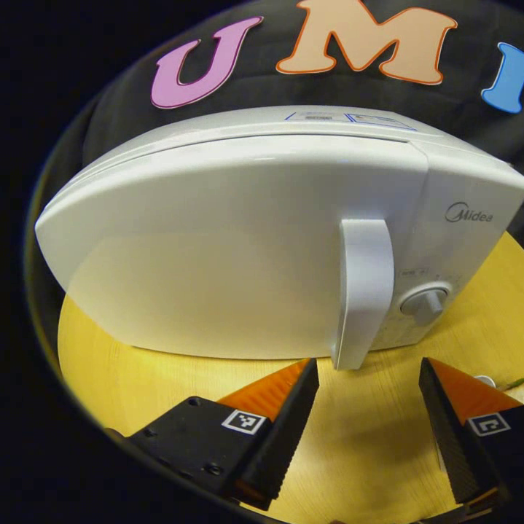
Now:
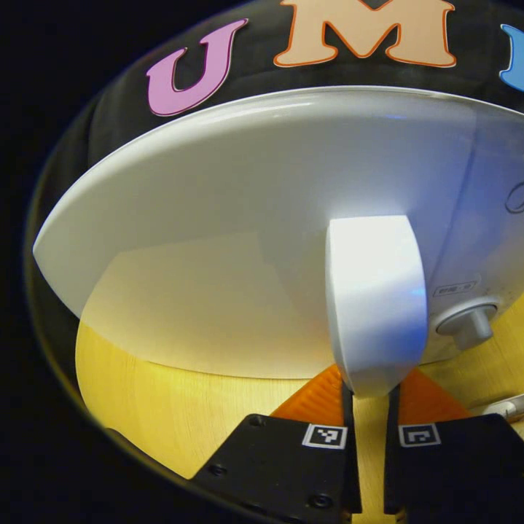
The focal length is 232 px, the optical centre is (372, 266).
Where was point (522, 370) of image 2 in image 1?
[479, 359]
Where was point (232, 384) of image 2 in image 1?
[219, 364]
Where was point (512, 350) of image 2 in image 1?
[466, 340]
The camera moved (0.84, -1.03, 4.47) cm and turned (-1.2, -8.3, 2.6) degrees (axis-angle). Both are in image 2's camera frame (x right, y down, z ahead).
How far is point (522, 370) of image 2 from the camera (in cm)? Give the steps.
Match in image 1: (479, 359)
Lens distortion: too large to triangulate
Depth ≈ 20.5 cm
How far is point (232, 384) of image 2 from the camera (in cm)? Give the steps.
Match in image 1: (219, 364)
Lens distortion: too large to triangulate
Depth ≈ 18.2 cm
